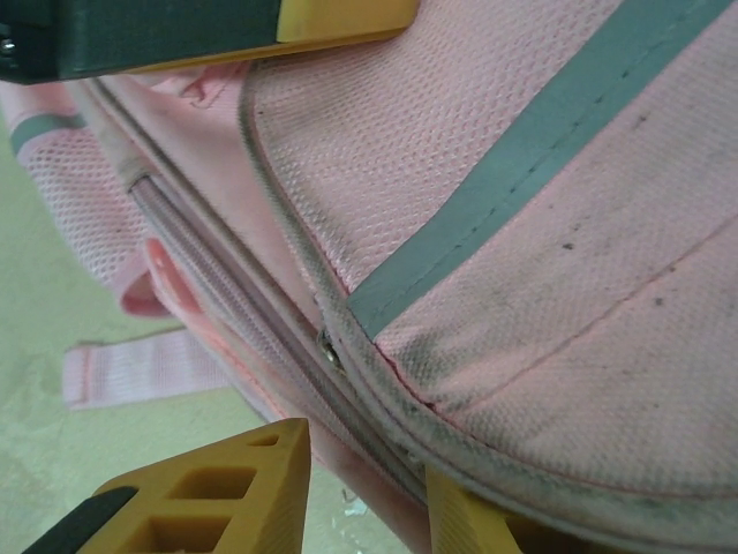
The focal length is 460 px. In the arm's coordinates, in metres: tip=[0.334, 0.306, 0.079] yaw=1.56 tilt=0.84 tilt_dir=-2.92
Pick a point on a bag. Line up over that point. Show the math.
Bag: pixel (498, 279)
Spot straight below the gripper: (417, 438)
Gap right in the picture ≈ 0.028 m
Gap up in the picture ≈ 0.023 m
Picture right, in the arm's axes = (cos(yaw), sin(yaw)) = (cos(1.56), sin(1.56)) = (0.011, 1.000)
Picture up, in the arm's axes = (-sin(yaw), cos(yaw)) = (-1.000, 0.011)
Move = gap right · picture right + gap up · picture up = 0.028 · (0.011, 1.000) + 0.023 · (-1.000, 0.011) = (-0.023, 0.028) m
New position = tip + move = (0.334, 0.306) + (-0.023, 0.028) = (0.311, 0.334) m
Distance to move = √((-0.023)² + 0.028²) = 0.036 m
Lined up to begin with (within 0.02 m)? 0.036 ≥ 0.02, so no
